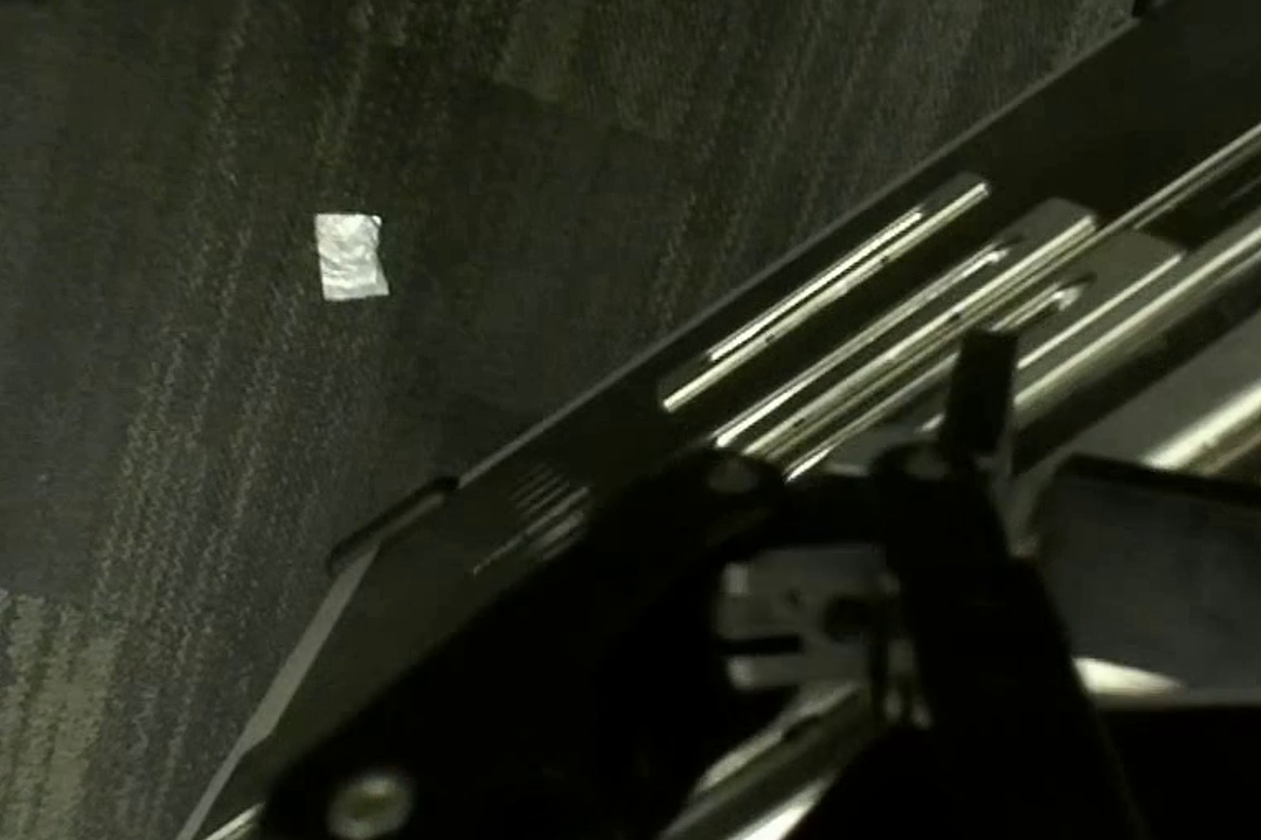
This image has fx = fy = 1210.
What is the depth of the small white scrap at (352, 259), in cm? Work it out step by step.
Physical size ~ 7.4 cm
Edges: (347, 212), (357, 300)
Size in pixels = sqrt((357 - 347)**2 + (300 - 212)**2) = 89 px
Distance from the camera = focal length * physical size / size in pixels = 1210 * 7.4 / 89 = 100.6 cm
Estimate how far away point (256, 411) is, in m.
1.036
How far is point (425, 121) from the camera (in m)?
1.005
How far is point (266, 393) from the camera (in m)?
1.034
